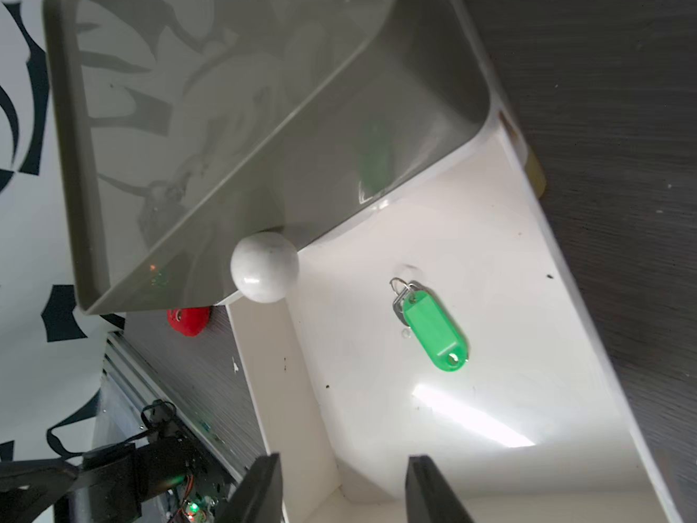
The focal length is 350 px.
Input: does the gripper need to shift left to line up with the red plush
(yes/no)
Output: Yes.
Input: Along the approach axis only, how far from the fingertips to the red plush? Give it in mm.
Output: Approximately 316 mm.
